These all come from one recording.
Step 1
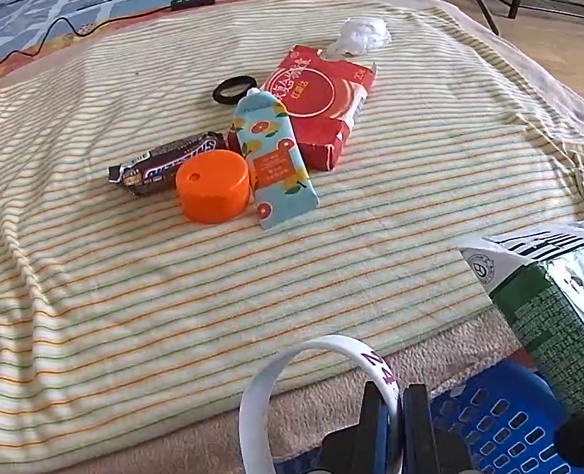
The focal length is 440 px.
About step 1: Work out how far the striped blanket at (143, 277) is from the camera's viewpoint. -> Its depth is about 23.3 cm.
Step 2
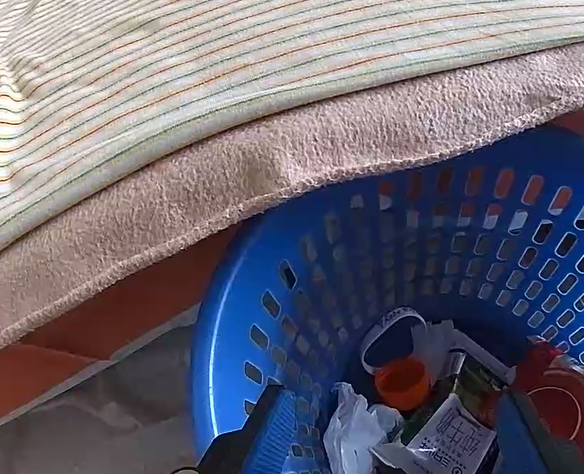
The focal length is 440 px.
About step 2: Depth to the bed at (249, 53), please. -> Depth: 15.1 cm.
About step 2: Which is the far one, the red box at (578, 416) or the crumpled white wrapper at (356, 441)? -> My answer is the crumpled white wrapper.
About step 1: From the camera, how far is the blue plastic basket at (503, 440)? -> It's 27.8 cm away.
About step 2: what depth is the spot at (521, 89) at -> I'd say 13.1 cm.
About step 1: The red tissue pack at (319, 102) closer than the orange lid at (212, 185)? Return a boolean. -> false
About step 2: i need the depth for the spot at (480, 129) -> I'd estimate 13.1 cm.
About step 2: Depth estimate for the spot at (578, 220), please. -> Approximately 20.5 cm.
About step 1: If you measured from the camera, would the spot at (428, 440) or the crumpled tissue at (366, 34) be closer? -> The spot at (428, 440) is nearer.
